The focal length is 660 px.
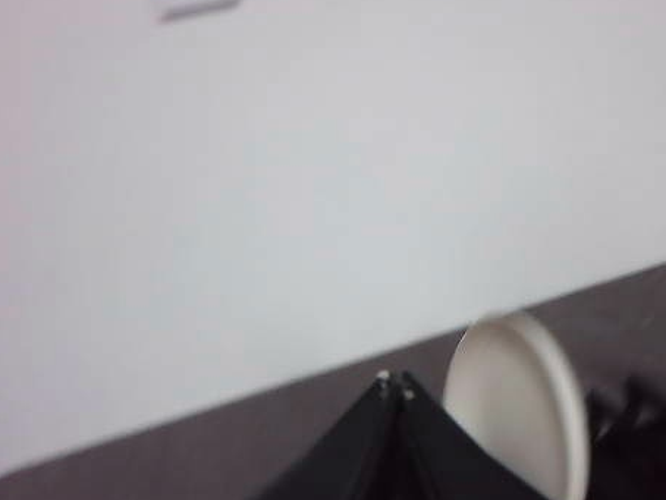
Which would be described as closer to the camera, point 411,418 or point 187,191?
point 411,418

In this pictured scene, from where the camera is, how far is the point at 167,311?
78.1cm

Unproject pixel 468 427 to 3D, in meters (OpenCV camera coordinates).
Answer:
(0.115, 0.151, 0.556)

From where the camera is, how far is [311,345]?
0.84m

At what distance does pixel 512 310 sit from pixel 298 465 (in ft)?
2.64

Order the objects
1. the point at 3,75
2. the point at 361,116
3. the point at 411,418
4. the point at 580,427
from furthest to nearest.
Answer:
the point at 361,116, the point at 3,75, the point at 580,427, the point at 411,418

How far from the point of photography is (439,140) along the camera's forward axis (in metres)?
0.81

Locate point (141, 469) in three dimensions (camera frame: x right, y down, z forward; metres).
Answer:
(-0.202, 0.234, 0.729)

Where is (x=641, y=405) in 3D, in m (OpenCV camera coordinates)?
(0.279, 0.141, 0.581)

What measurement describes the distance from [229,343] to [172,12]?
37.2 centimetres

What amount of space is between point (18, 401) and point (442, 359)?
1.560ft

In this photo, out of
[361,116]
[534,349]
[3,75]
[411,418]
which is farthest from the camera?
[361,116]

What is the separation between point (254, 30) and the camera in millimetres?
724

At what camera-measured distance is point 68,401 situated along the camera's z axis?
0.78m

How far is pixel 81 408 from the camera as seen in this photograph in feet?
2.59

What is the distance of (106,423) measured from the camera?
0.80 m

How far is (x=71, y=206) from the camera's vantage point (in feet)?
2.40

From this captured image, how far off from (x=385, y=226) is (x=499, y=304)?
204 millimetres

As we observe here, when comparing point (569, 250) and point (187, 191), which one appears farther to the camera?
point (569, 250)

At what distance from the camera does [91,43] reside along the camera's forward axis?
2.286 ft

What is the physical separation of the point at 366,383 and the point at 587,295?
0.31 meters

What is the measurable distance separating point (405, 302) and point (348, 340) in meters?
0.09

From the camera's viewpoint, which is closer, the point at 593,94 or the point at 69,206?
the point at 69,206
